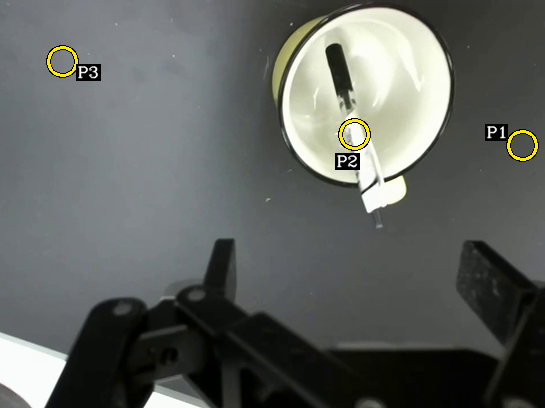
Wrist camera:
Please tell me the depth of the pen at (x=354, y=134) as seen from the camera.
24.0 centimeters.
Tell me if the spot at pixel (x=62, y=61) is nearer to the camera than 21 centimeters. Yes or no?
No.
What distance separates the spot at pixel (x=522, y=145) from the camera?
33.8 centimeters.
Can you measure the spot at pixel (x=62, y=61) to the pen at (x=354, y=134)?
19.9 centimeters.
